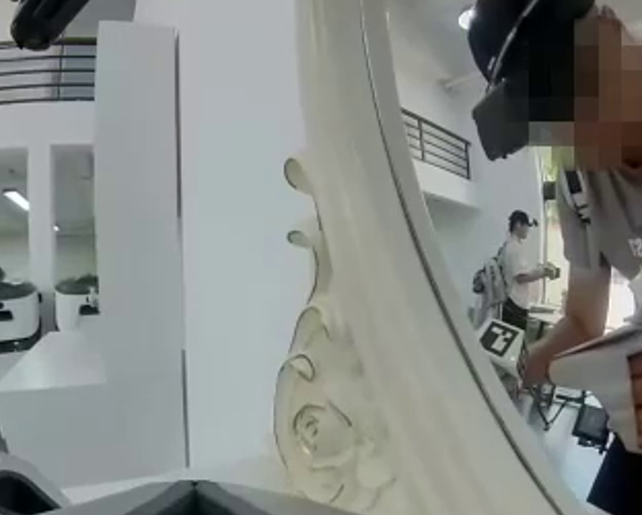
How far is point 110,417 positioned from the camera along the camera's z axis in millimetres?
711

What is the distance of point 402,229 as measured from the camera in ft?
0.70

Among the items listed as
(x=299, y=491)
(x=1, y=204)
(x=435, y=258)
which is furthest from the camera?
(x=1, y=204)

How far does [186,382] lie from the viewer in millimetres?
869

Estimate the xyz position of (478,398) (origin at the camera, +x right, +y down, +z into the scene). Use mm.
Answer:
(91, 72, 166)

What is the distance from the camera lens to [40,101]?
2.14 metres

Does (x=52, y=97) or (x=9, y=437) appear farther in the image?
(x=52, y=97)

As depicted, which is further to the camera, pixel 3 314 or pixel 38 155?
pixel 38 155

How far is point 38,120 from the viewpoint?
208.0cm

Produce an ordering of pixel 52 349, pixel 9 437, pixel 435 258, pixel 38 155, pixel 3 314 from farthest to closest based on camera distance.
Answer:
pixel 38 155 > pixel 3 314 > pixel 52 349 > pixel 9 437 > pixel 435 258

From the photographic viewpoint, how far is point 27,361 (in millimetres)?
775

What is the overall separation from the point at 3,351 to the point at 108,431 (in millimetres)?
1570

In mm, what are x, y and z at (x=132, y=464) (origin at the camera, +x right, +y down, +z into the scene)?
(-580, 685, 746)

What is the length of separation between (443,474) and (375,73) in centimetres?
25.9

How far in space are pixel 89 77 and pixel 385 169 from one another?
12.485 ft

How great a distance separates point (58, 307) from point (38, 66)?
8.914ft

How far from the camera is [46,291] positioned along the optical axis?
6.586ft

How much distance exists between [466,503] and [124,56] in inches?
47.45

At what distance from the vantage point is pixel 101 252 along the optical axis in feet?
2.40

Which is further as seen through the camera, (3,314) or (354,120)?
(3,314)

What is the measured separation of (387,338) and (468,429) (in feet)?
0.21

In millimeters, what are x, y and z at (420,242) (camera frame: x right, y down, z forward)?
(64, -10, 211)

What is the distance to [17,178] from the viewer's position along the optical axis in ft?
8.30
